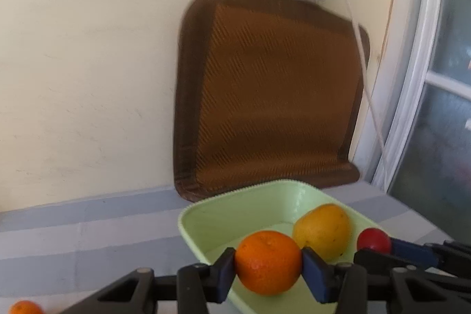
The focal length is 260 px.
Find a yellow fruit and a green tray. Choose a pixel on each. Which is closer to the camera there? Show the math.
Yellow fruit: pixel (325, 230), depth ≈ 24.2 cm
Green tray: pixel (215, 223), depth ≈ 26.8 cm
Compare the depths: 24.2 < 26.8
Closer to the camera: yellow fruit
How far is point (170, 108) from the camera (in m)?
0.333
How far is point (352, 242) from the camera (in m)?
0.275
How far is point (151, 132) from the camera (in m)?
0.337
